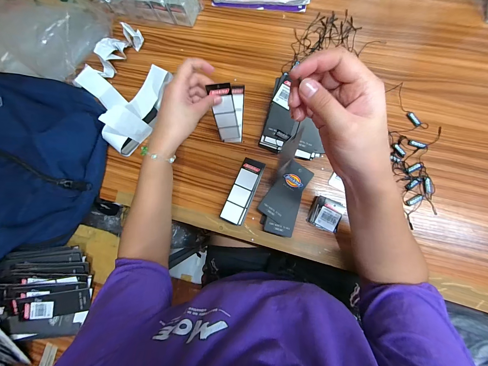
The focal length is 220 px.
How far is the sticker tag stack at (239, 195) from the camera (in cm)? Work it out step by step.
Opposite edges: (257, 160), (230, 223)
Real span ~ 12.7 cm
Span in the image = sqrt((257 - 230)**2 + (223 - 160)**2) = 69 px
Distance from the camera = focal length * real span / span in the image = 220 * 12.7 / 69 = 40.5 cm
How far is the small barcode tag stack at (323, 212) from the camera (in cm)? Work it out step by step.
Opposite edges: (310, 206), (341, 219)
Real span ~ 5.9 cm
Span in the image = sqrt((341 - 310)**2 + (219 - 206)**2) = 34 px
Distance from the camera = focal length * real span / span in the image = 220 * 5.9 / 34 = 38.2 cm
